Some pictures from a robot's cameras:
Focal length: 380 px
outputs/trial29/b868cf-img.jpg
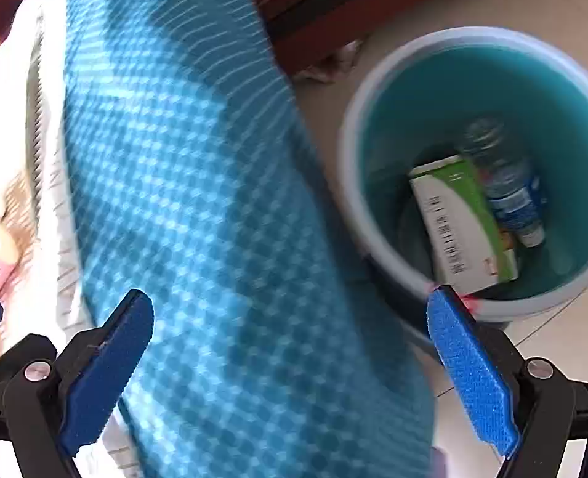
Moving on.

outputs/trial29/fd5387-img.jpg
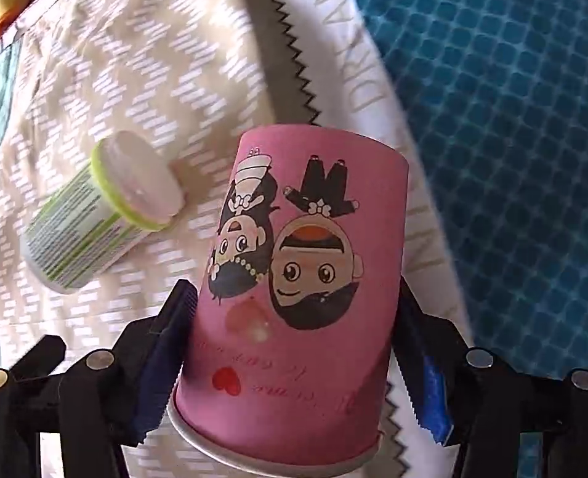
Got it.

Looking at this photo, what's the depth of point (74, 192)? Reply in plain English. The camera is separated from point (74, 192) by 6.4 inches.
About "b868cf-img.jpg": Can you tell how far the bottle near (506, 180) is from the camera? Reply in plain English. Judging by eye, the bottle near (506, 180) is 13.3 inches from the camera.
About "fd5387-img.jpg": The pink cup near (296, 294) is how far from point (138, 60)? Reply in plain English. The 3D distance between point (138, 60) and the pink cup near (296, 294) comes to 8.6 inches.
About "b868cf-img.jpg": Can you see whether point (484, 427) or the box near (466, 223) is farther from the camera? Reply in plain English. Depth comparison of point (484, 427) and the box near (466, 223): the farther is the box near (466, 223).
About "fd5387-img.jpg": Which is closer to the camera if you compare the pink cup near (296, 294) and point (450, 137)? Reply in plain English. Of the pink cup near (296, 294) and point (450, 137), nearest the camera position is the pink cup near (296, 294).
